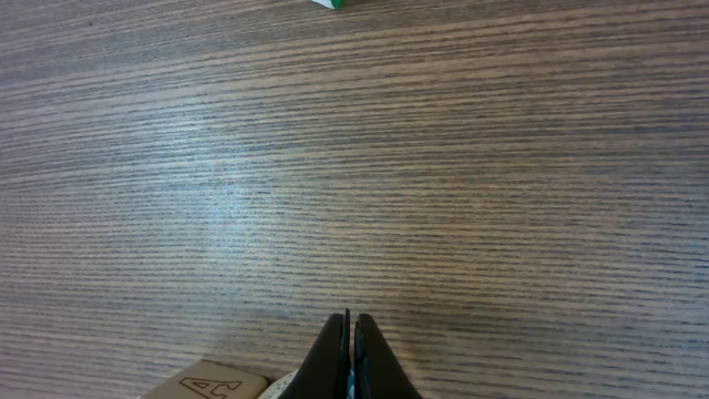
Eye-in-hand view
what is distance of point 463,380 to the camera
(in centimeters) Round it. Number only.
11
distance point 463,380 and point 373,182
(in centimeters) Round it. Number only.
7
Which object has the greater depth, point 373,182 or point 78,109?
point 78,109
